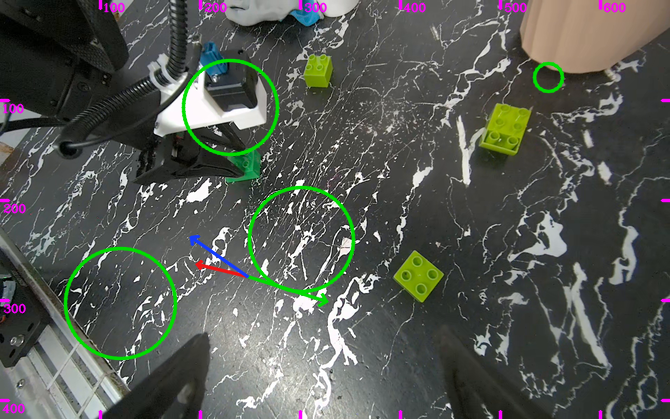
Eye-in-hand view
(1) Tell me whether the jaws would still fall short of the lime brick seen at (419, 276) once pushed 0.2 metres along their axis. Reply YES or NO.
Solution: NO
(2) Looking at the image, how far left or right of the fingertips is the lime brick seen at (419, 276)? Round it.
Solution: 0.08 metres to the right
